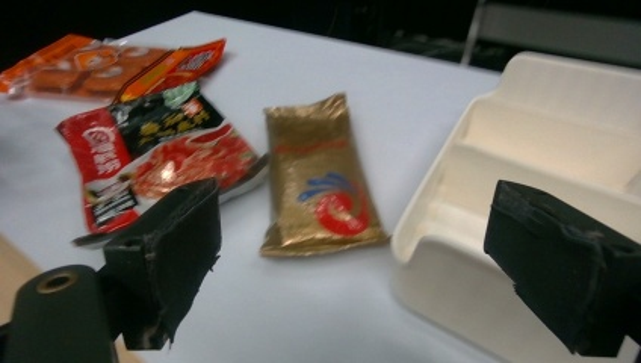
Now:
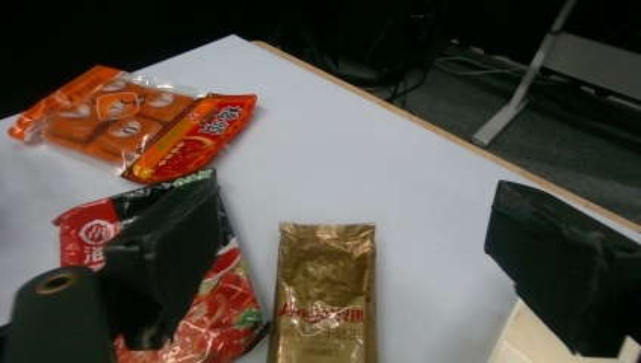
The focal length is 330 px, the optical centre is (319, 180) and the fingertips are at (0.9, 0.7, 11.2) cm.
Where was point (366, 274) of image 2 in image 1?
[344, 123]
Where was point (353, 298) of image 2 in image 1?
[335, 136]
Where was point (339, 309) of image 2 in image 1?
[325, 143]
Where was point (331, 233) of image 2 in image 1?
[309, 110]
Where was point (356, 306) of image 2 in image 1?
[339, 139]
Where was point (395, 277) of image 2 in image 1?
[370, 136]
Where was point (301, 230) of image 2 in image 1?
[283, 113]
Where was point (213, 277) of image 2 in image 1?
[213, 141]
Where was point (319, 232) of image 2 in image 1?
[299, 111]
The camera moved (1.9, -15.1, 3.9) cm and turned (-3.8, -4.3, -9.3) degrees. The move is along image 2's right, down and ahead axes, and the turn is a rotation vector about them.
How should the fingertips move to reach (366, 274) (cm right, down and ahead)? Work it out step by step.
In image 1: (344, 123)
Lens distortion: small
Without the rotation = (344, 123) rotated by (3.8, 4.3, 9.3) degrees = (380, 107)
Disparity in y = 107 - 274 = -167 px
Pixels from centre = 107 - 180 = -73 px
Depth = (focal length · move down - pixels from centre · move ahead) / disparity = (330 · (-15.1) - (-73) · 3.9) / (-167) = (-4983 - (-284.7)) / (-167) = -4698.3 / (-167) = 28.1 cm
Right of the camera = (x - centre x) · depth / focal length = (366 - 319) · 28.1 / 330 = 4.0 cm
Down from the camera = (y - centre y) · depth / focal length = (274 - 180) · 28.1 / 330 = 8.0 cm
Offset = (right, down, depth) - fingertips = (4.0, 8.0, 28.1) - (0.9, 0.7, 11.2) = (3.1, 7.3, 16.9) cm
Is that point where the fingertips would close? no
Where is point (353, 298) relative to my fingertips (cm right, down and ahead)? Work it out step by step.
In image 1: (335, 136)
Lens distortion: small
Without the rotation = (335, 136) rotated by (3.8, 4.3, 9.3) degrees = (369, 118)
Disparity in y = 118 - 298 = -180 px
Pixels from centre = 118 - 180 = -62 px
Depth = (focal length · move down - pixels from centre · move ahead) / disparity = (330 · (-15.1) - (-62) · 3.9) / (-180) = (-4983 - (-241.8)) / (-180) = -4741.2 / (-180) = 26.3 cm
Right of the camera = (x - centre x) · depth / focal length = (353 - 319) · 26.3 / 330 = 2.7 cm
Down from the camera = (y - centre y) · depth / focal length = (298 - 180) · 26.3 / 330 = 9.4 cm
Offset = (right, down, depth) - fingertips = (2.7, 9.4, 26.3) - (0.9, 0.7, 11.2) = (1.8, 8.7, 15.1) cm
Is that point where the fingertips would close? no
